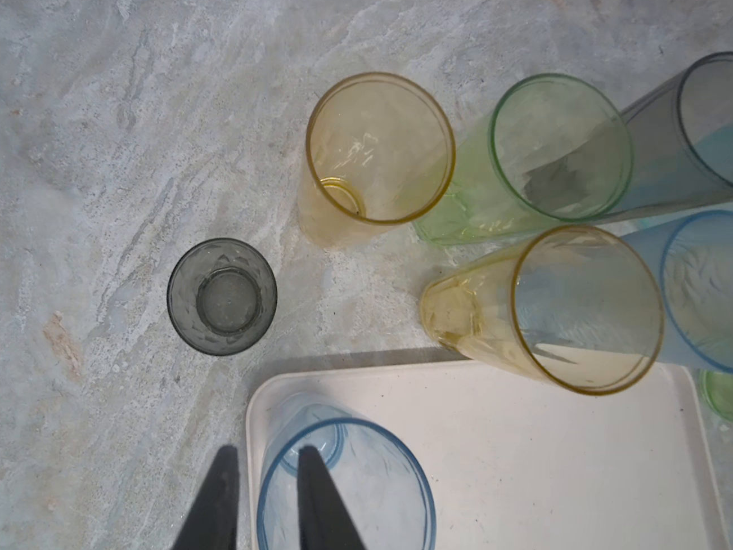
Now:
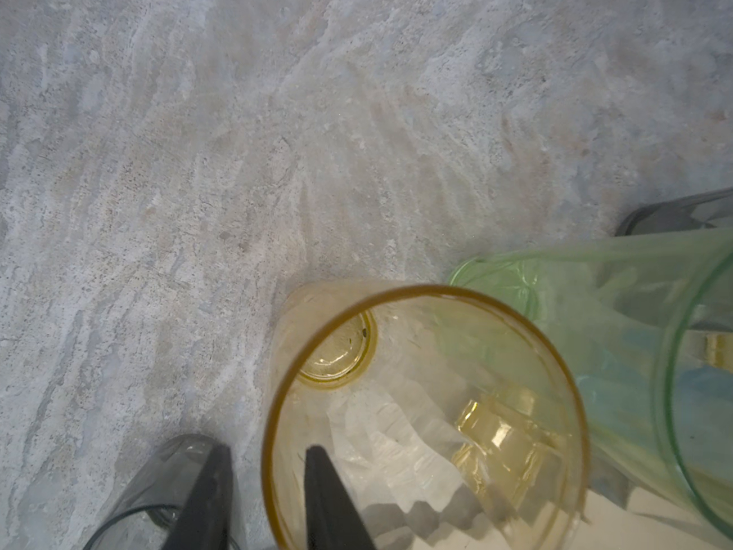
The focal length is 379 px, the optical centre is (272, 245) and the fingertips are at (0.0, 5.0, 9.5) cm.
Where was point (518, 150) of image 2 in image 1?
[465, 120]
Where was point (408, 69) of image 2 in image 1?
[396, 64]
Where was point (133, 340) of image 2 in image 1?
[203, 201]
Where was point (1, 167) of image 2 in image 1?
[139, 86]
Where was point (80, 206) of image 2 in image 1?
[183, 115]
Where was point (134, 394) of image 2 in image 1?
[198, 237]
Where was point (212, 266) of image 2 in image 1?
[261, 162]
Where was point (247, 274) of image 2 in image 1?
[283, 170]
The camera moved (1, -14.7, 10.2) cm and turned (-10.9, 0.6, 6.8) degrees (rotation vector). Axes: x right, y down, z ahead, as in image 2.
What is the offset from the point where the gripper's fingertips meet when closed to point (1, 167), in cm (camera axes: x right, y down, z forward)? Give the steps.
Same point in image 1: (139, 86)
Lens distortion: small, but non-square pixels can throw off triangulation
Estimated depth: about 22.4 cm
Right of the camera: about -16.0 cm
Down from the camera: about -4.3 cm
From the fingertips = (right, down, depth) - fingertips = (-16.0, -4.3, 22.4) - (0.0, 5.0, 9.5) = (-16.0, -9.3, 12.9) cm
Between the fingers? no
